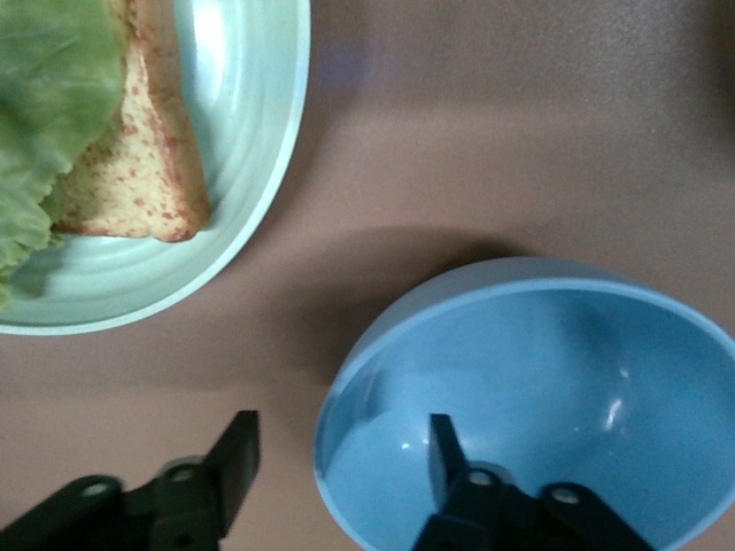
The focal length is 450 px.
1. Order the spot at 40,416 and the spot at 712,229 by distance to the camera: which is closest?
spot at 712,229
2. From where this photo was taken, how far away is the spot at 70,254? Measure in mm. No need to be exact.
158
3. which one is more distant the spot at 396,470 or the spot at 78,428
spot at 78,428
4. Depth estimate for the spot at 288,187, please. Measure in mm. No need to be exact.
157
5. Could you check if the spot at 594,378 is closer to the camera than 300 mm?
yes
